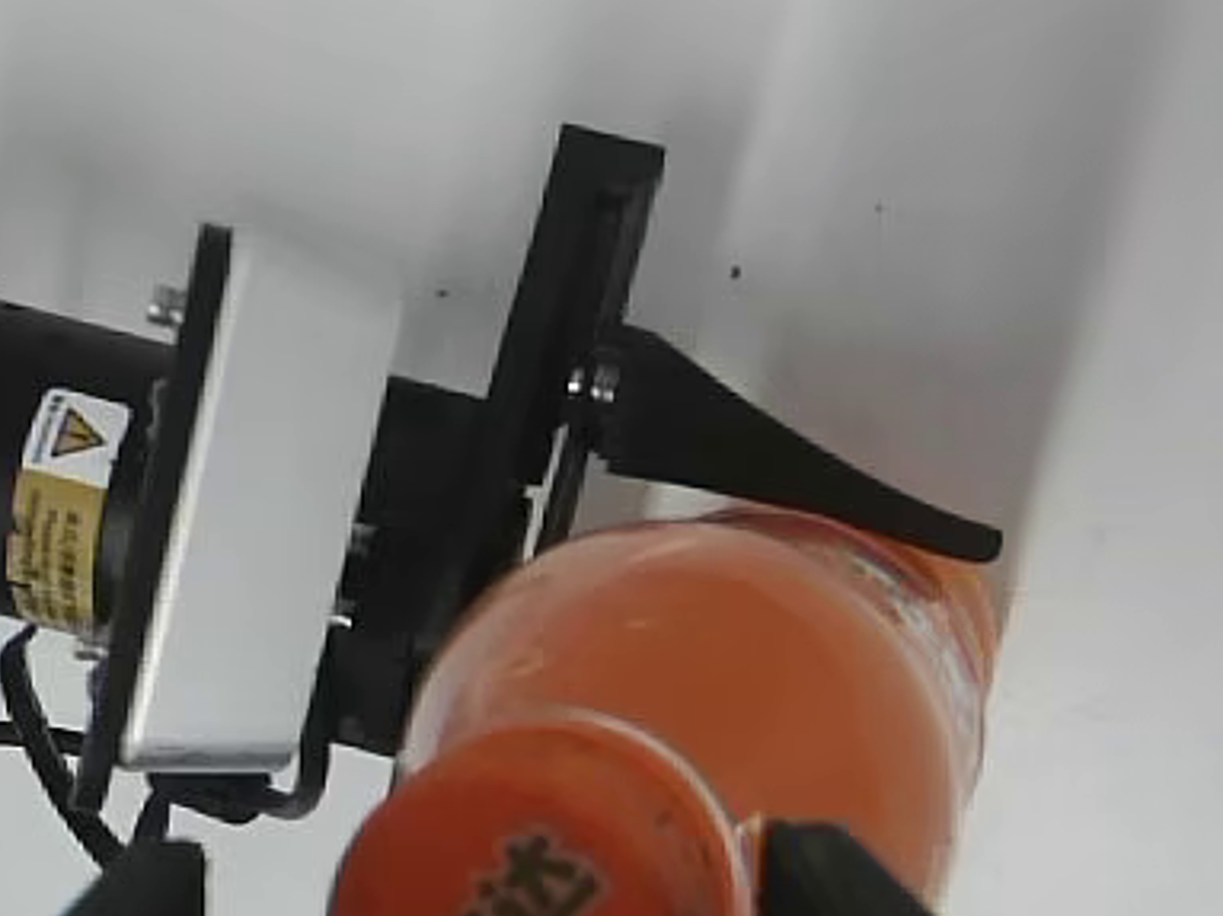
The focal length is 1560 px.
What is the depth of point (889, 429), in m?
0.378
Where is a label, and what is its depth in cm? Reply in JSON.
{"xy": [78, 429], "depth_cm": 31.4}
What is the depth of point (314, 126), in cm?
41.5
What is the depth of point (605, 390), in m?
0.311
